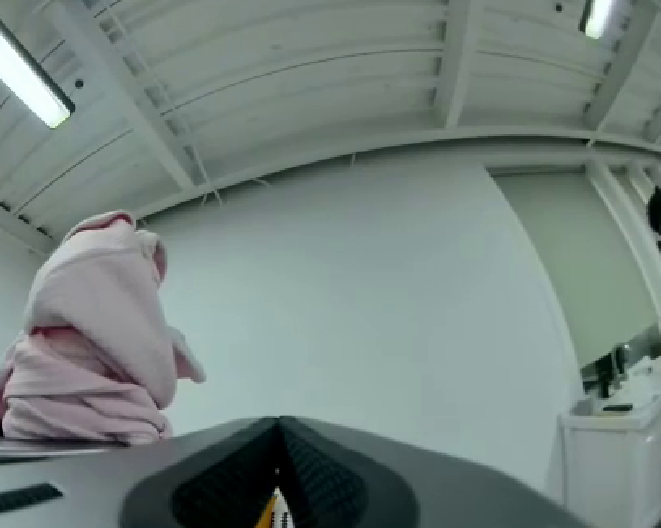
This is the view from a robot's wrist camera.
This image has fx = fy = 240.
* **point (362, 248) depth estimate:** 5 ft
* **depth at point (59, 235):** 5 ft
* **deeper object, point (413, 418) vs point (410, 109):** point (410, 109)
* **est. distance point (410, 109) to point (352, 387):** 6 ft
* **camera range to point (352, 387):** 3 ft
